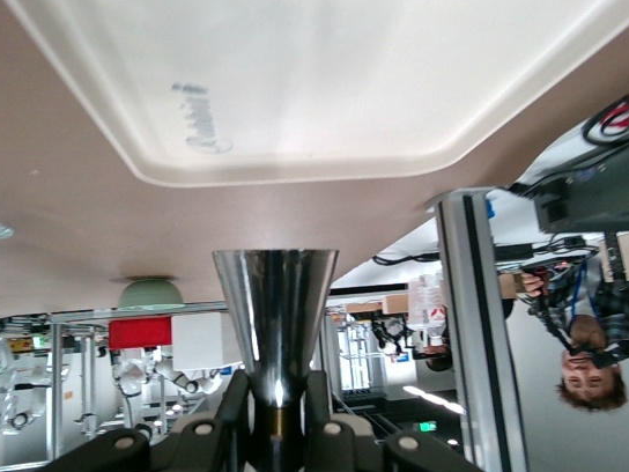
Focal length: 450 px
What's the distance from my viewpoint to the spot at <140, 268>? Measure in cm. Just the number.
76.9
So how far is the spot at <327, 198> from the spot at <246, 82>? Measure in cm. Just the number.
22.7
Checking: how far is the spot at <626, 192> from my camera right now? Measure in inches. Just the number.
14.7
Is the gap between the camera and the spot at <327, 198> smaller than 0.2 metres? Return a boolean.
false
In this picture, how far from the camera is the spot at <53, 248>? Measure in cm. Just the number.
54.2
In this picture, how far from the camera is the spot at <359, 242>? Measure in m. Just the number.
0.698
